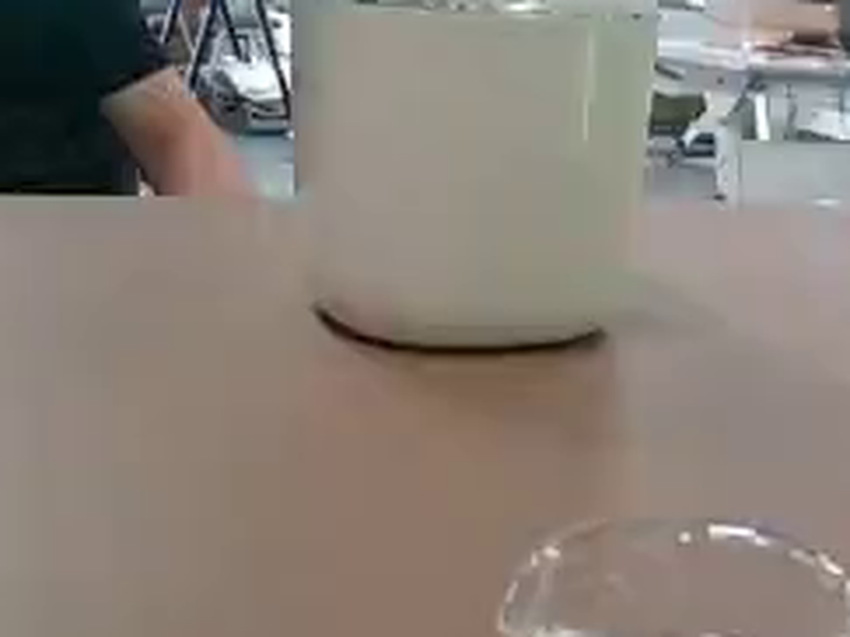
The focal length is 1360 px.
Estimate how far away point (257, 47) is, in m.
6.068
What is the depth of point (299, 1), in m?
0.480
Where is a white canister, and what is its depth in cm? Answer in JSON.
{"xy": [470, 89], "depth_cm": 46.3}
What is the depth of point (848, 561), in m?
0.353
